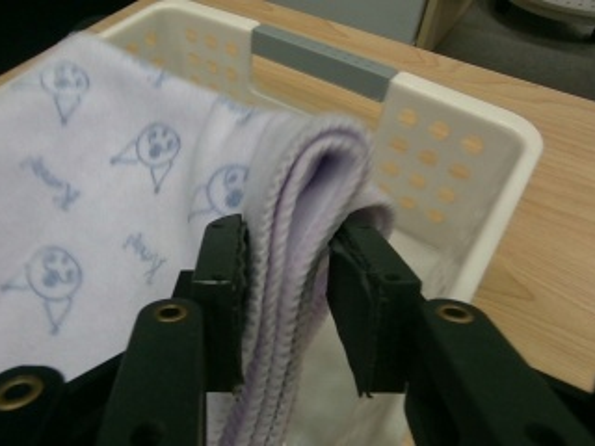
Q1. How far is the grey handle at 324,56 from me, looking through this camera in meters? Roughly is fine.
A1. 0.19

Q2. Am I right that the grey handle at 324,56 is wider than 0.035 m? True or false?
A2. false

